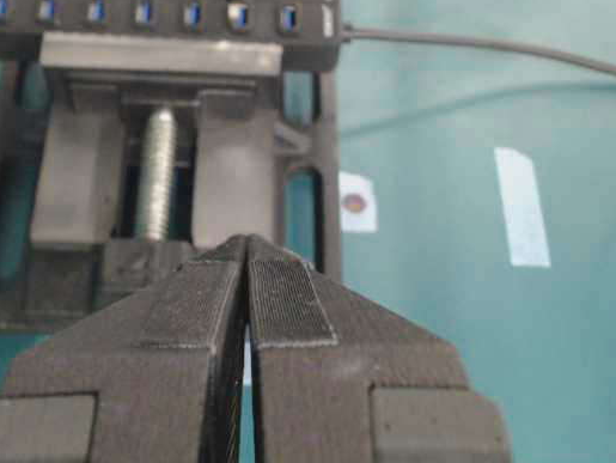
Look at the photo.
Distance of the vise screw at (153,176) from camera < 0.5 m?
yes
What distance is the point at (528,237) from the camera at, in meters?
The depth is 0.346 m.
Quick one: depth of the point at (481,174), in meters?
0.359 m.
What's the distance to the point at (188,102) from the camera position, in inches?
Close to 12.0 in.
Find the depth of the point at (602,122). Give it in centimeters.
38.0 cm.
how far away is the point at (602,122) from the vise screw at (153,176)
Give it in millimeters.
It comes to 225 mm.
